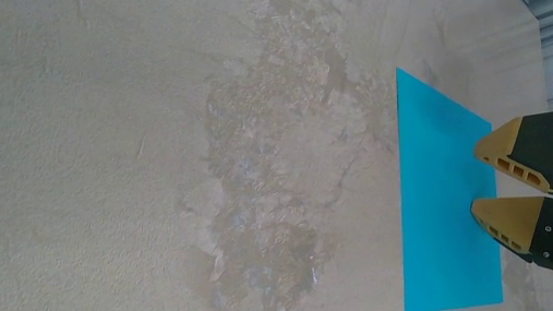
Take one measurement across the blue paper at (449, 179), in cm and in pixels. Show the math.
Physical span ≈ 19.4 cm
Edges: (446, 98), (454, 308)
Apparent span = √((454 - 446)² + (308 - 98)²) = 210 px
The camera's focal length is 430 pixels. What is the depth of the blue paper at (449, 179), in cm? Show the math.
Distance = focal length × physical span / apparent span = 430 × 19.4 / 210 = 39.7 cm
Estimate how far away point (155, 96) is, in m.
0.193
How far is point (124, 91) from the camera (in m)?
0.184
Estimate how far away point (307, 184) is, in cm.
25.6
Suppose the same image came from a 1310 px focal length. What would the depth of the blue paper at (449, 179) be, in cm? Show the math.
Distance = focal length × physical span / apparent span = 1310 × 19.4 / 210 = 121.0 cm
